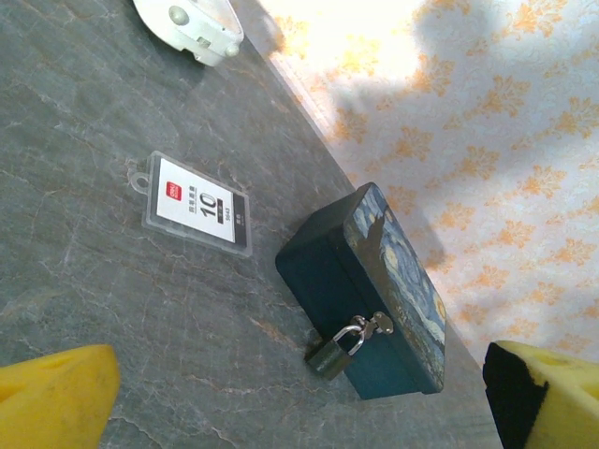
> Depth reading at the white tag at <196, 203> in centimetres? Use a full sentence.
The estimated depth of the white tag at <196, 203> from the camera is 26.0cm.
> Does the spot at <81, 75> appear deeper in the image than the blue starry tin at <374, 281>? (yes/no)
no
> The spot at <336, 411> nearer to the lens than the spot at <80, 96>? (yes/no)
no
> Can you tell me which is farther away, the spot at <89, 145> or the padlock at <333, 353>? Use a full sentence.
Comparing how far the spot at <89, 145> and the padlock at <333, 353> are from the camera, the farther is the padlock at <333, 353>.
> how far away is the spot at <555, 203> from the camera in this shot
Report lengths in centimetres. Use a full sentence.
Seen from the camera, the spot at <555, 203> lies at a depth of 52.9cm.
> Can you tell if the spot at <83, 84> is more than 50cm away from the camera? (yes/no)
no
